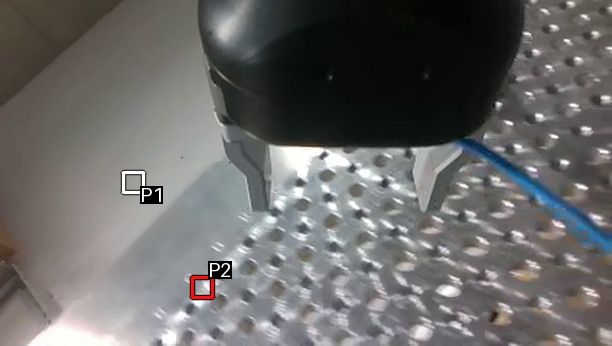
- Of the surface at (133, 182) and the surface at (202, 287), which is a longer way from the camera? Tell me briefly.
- Farther: the surface at (133, 182)
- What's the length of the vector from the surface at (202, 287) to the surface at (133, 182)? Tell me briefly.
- Best guess: 120.6 centimetres.
